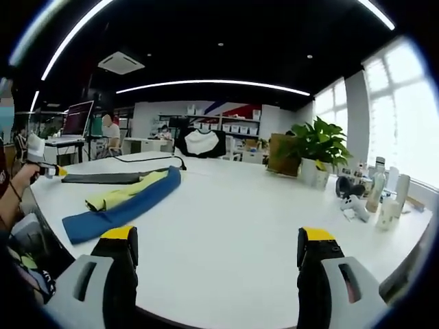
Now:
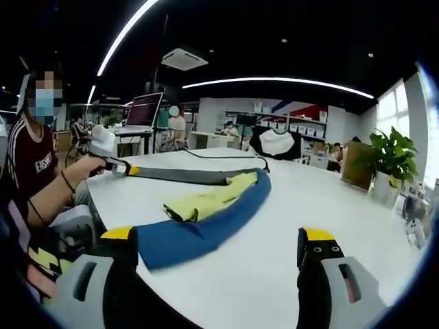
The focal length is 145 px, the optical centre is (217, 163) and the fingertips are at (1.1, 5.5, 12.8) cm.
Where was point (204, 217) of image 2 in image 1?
[111, 206]
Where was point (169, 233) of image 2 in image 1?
[87, 220]
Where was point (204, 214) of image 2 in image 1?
[111, 204]
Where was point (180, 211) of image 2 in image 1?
[94, 203]
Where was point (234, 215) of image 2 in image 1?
[137, 204]
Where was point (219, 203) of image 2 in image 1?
[126, 196]
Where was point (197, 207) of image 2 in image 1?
[105, 198]
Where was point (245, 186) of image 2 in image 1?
[152, 182]
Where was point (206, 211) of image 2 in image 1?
[114, 202]
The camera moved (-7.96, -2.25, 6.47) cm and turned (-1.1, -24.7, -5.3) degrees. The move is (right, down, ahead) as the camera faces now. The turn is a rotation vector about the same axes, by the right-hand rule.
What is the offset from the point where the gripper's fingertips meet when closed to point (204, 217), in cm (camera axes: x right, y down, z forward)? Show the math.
Same point in image 1: (111, 206)
Lens distortion: too large to triangulate
Estimated depth ≈ 22.3 cm
Right of the camera ≈ -2.3 cm
Down from the camera ≈ 8.7 cm
From the fingertips = (right, down, depth) − fingertips = (-2.3, 8.7, 22.3) − (1.1, 5.5, 12.8) = (-3.4, 3.2, 9.5) cm
Between the fingers? no
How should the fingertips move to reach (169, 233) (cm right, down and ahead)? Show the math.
Same point in image 1: (87, 220)
Lens distortion: too large to triangulate
Estimated depth ≈ 18.6 cm
Right of the camera ≈ -7.1 cm
Down from the camera ≈ 10.2 cm
From the fingertips = (right, down, depth) − fingertips = (-7.1, 10.2, 18.6) − (1.1, 5.5, 12.8) = (-8.2, 4.7, 5.8) cm
Between the fingers? no
